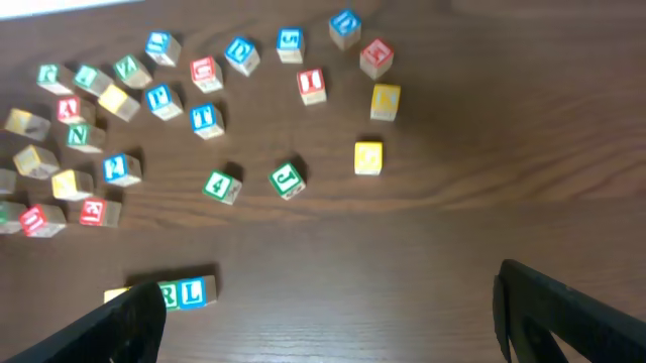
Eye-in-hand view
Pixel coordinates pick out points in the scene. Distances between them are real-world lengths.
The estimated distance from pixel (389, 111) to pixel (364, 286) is 20.4cm.
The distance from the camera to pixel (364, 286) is 37.0cm.
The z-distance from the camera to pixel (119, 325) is 7.5cm.
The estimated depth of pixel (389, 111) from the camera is 38.4cm.
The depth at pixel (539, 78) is 40.3cm.
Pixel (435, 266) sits 36.6cm from the camera.
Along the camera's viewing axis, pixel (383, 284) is 36.9cm out.
